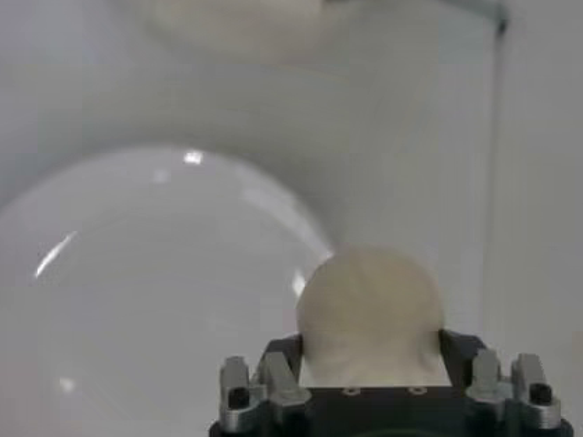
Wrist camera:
[request] What distance is point x=113, y=67 from the camera at in mm? A rough figure will do. Spell it out.
[reply] four hundred seventeen millimetres
[request] Tell me the distance from the viewpoint to point x=529, y=345. Give it in mm. A rough figure will do. Spell it out.
[reply] four hundred sixty-one millimetres
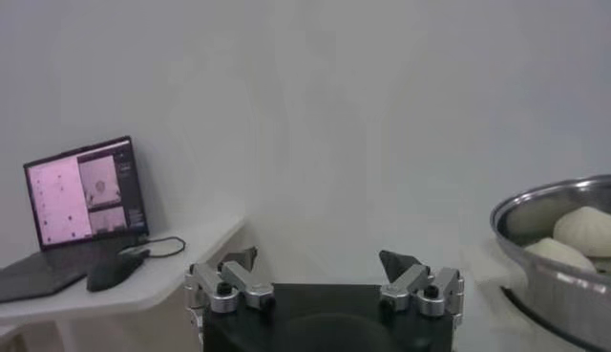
[request] What distance is point x=64, y=316 from the camera at in mm? A rough figure will do. Spell it out.
[reply] four hundred sixty-nine millimetres
[request] Tell me the distance from the viewpoint to point x=276, y=127. Give it in mm. A rough figure will do. Spell it out.
[reply] seven hundred twenty-six millimetres
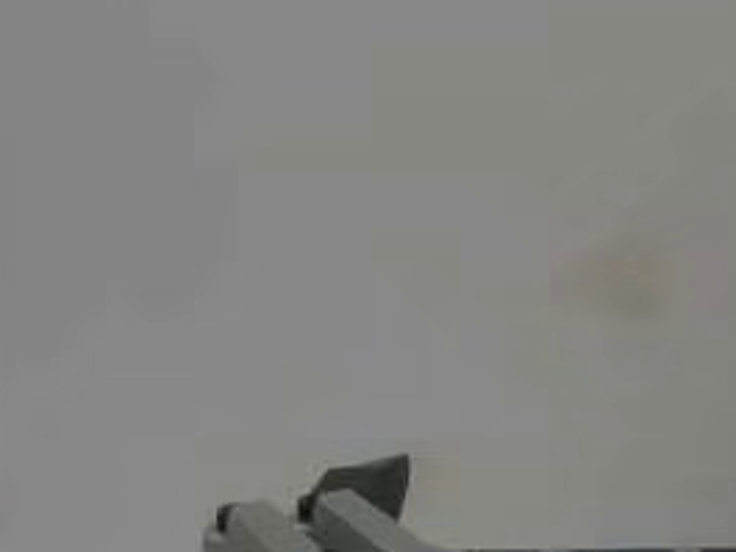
[request] What distance is point x=354, y=406 from the camera at in mm? A rough figure will do. Spell it out.
[reply] seven hundred three millimetres
[request] Tell me the distance from the viewpoint to point x=398, y=95. Give it in mm. A rough figure will do. Spell it out.
[reply] six hundred eighty-four millimetres
